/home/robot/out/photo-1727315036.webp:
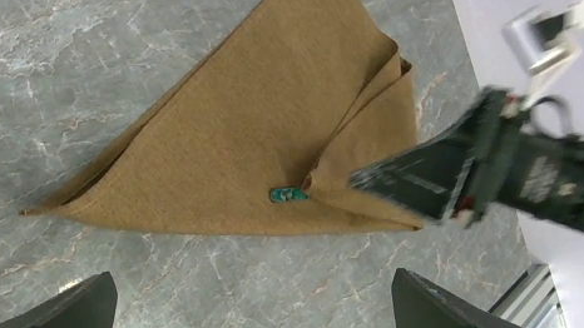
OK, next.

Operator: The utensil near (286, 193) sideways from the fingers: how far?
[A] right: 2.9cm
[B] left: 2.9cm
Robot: A
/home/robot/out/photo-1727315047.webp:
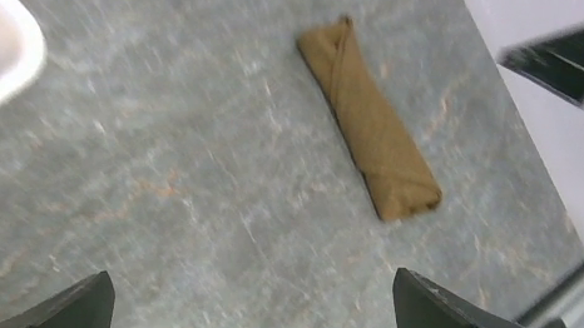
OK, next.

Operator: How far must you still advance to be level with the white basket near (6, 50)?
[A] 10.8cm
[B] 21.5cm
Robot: B
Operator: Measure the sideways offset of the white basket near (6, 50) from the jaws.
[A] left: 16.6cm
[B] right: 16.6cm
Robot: A
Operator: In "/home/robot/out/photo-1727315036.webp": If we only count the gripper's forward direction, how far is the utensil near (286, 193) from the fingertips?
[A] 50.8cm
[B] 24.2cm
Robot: B
